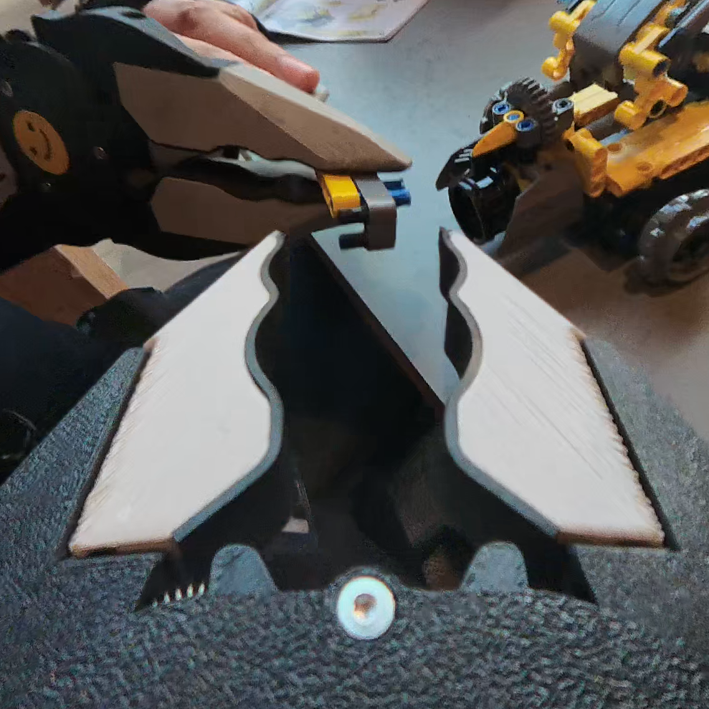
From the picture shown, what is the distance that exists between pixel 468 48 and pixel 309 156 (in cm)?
26.8

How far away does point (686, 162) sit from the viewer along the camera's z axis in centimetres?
17.3

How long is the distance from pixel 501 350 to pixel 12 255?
0.272 metres

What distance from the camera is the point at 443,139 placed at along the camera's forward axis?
11.26 inches

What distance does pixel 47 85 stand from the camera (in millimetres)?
166

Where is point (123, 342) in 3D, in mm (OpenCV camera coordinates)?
(-150, -13, 336)

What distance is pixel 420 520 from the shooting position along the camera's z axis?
0.191 m

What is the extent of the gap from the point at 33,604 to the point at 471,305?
8.2cm

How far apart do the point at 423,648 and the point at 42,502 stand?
0.051 m

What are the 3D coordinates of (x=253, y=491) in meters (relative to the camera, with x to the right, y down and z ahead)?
(-0.013, 0.018, 0.072)

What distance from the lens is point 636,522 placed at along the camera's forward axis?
0.218 feet

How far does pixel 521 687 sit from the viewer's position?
50mm

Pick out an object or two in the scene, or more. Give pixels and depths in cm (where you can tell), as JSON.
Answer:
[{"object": "booklet", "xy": [340, 2], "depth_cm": 43.9}, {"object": "yellow-and-black model car", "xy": [677, 116]}, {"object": "grey connector", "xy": [378, 216], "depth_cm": 13.7}]

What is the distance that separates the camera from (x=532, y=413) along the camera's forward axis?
8.0 centimetres

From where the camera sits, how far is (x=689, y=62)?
16.8cm
